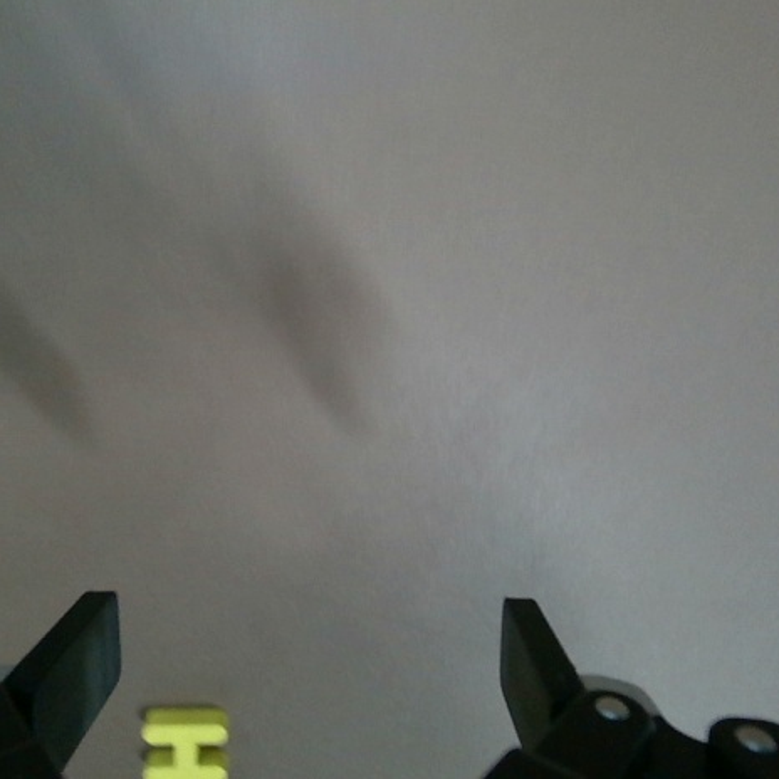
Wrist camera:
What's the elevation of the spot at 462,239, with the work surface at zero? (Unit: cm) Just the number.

0.0

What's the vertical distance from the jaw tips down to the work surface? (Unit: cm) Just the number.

7.3

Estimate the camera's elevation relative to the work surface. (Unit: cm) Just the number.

21.4

